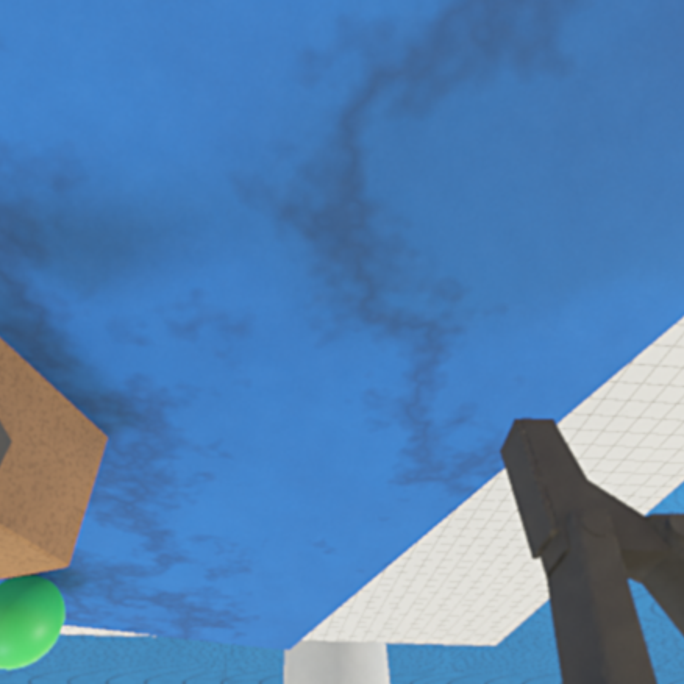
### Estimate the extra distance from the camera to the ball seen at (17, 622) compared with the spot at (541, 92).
Around 4.9in.

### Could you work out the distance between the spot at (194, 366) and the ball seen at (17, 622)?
Around 6.8in.

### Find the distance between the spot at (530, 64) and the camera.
Around 4.1in.

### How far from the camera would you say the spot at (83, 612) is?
Around 11.8in.

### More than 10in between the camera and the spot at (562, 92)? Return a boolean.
False

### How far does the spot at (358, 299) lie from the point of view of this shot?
Around 5.7in.

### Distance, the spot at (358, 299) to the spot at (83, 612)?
Around 10.8in.

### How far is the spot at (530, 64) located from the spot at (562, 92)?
Around 0.4in.

